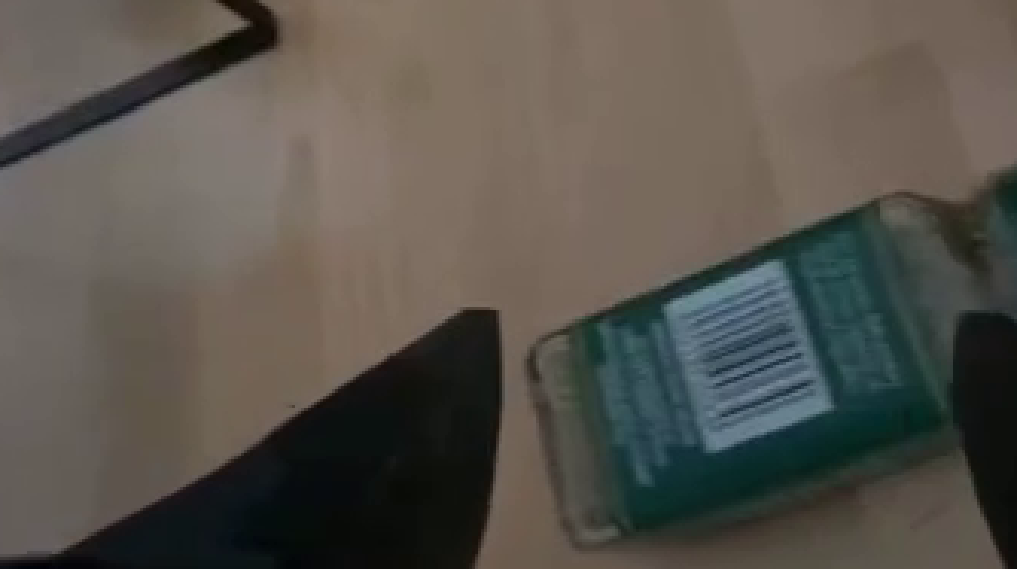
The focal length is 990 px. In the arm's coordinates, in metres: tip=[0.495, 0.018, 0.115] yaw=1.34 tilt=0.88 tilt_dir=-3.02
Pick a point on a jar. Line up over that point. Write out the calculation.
Jar: at (805, 363)
Where the gripper would land: (856, 463)
Gap right in the picture ≈ -0.006 m
Gap up in the picture ≈ 0.016 m
Picture right, in the arm's axes = (cos(yaw), sin(yaw)) = (cos(1.34), sin(1.34)) = (0.229, 0.973)
Picture up, in the arm's axes = (-sin(yaw), cos(yaw)) = (-0.973, 0.229)
Move = gap right × picture right + gap up × picture up = -0.006 × (0.229, 0.973) + 0.016 × (-0.973, 0.229) = (-0.017, -0.002) m
Goal = tip + move = (0.495, 0.018) + (-0.017, -0.002) = (0.478, 0.016) m
Length of the move = √((-0.017)² + (-0.002)²) = 0.017 m
Lined up to begin with (within 0.02 m)? 0.017 < 0.02, so yes
